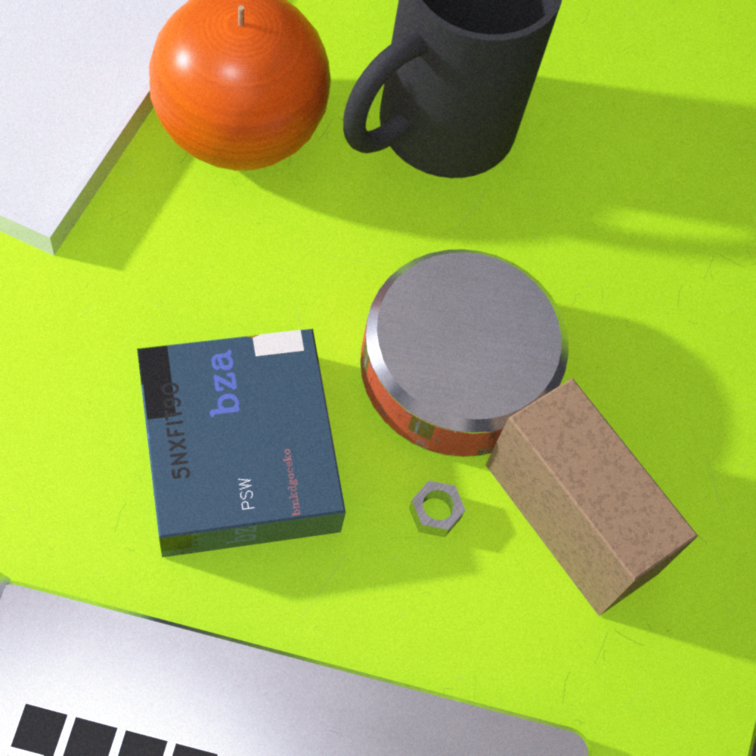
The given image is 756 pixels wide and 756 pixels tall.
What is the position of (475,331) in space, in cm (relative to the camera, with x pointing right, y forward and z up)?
(4.0, 53.9, 1.9)

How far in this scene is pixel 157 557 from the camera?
1.708 feet

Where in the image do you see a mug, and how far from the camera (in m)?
(452, 83), 0.550 m

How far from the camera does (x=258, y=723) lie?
0.486m

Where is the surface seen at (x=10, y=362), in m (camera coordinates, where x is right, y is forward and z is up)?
(-0.155, 0.549, 0.007)

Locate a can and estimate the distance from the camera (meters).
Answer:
(460, 349), 0.534 meters

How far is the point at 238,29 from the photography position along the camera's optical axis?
543 millimetres

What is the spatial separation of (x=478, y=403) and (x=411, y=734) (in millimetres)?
131

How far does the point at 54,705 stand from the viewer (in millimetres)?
481

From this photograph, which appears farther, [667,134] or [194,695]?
[667,134]

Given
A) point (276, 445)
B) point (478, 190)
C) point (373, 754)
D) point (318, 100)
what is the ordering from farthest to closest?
point (478, 190) → point (318, 100) → point (276, 445) → point (373, 754)

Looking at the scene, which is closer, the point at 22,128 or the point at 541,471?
the point at 541,471

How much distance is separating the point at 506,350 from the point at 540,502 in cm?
6.4

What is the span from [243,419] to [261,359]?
2.8 cm

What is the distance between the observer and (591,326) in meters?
0.586

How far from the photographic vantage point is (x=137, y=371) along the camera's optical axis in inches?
21.80

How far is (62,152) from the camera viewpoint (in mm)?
592

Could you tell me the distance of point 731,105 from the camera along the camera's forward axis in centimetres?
64.7

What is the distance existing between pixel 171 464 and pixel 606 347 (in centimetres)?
20.2
